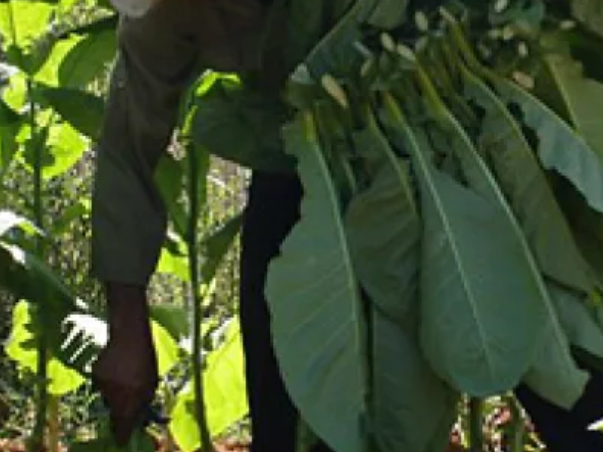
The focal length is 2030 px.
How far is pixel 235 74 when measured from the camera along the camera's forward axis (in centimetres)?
362

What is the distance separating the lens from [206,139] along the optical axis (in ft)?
11.2

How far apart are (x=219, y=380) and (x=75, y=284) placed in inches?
57.1

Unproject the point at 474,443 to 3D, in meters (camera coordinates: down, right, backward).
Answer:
(0.41, 0.32, -3.81)

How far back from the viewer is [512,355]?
299 cm

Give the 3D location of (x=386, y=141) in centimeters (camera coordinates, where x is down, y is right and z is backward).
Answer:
(-14, 14, -327)

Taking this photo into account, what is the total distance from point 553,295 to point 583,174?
0.21 metres

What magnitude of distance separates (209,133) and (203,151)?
0.24 metres

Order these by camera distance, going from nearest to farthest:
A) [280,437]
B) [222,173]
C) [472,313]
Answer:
[472,313] → [280,437] → [222,173]

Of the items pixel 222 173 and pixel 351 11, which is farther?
pixel 222 173

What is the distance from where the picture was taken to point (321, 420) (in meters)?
2.99

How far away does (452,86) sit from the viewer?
11.1 ft

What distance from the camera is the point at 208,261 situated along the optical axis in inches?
149

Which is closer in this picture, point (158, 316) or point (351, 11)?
point (351, 11)

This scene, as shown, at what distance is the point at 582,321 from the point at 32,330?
115cm

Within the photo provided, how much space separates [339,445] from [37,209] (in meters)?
1.12

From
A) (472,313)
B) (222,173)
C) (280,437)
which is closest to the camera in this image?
(472,313)

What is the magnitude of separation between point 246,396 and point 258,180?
0.53 meters

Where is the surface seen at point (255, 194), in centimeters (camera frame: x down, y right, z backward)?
(-6, -8, -368)

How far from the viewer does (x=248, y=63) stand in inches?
140

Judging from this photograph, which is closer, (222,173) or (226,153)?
(226,153)

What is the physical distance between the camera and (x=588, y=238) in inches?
131

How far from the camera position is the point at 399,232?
3186 millimetres
